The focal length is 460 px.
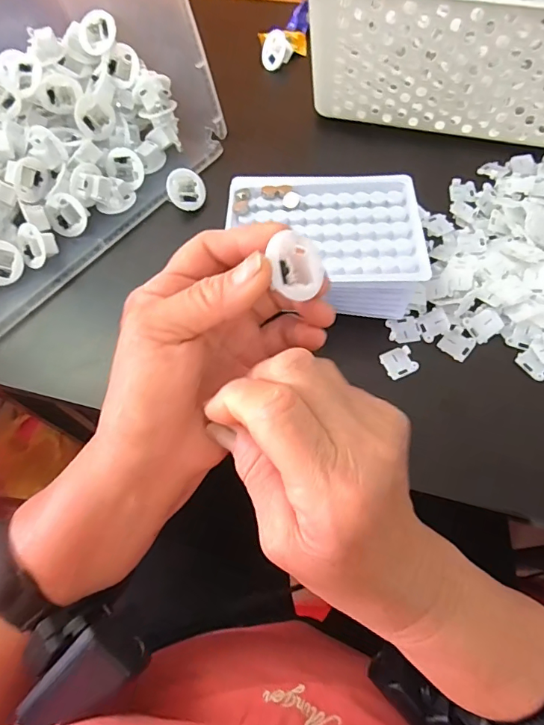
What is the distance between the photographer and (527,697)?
198 mm

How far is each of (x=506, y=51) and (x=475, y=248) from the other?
13.8 centimetres

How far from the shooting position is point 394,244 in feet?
1.00

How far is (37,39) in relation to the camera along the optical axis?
0.37 metres

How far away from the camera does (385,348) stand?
1.053ft

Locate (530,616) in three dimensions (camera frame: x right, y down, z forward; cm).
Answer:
(12.2, 12.0, 21.7)

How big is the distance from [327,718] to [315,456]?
17.3 centimetres

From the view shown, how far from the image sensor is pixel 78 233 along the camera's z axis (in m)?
0.37

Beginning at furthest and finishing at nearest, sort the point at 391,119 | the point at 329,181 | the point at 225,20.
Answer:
the point at 225,20
the point at 391,119
the point at 329,181

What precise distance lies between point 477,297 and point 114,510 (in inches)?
10.69

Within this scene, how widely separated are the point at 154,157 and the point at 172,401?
0.28 m

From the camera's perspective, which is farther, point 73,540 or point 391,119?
point 391,119

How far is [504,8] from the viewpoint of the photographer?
1.008ft

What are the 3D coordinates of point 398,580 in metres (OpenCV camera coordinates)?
(0.053, 0.091, 0.192)

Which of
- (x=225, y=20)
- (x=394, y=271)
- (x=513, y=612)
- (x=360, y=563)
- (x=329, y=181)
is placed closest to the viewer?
(x=360, y=563)

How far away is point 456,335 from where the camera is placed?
322mm

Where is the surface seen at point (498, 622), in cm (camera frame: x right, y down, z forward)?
(10.3, 11.8, 20.9)

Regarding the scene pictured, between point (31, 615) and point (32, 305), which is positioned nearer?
point (31, 615)

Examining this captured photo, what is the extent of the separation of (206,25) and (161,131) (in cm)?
27.4

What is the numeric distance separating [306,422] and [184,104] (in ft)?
1.16

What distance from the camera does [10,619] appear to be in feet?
0.74

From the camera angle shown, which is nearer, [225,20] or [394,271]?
[394,271]

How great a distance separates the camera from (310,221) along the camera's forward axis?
0.32 meters
